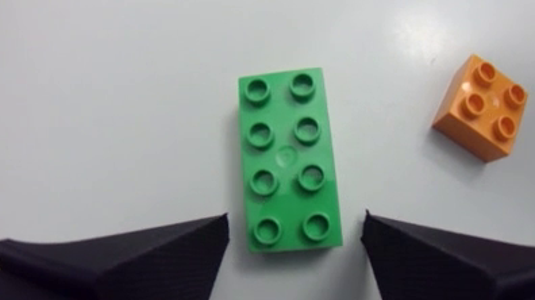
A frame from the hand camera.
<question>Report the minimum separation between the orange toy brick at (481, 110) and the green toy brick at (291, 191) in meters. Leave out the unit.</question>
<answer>0.042</answer>
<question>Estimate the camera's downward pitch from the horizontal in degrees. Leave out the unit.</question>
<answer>76</answer>
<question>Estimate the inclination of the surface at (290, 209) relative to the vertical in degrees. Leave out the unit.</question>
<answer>88</answer>
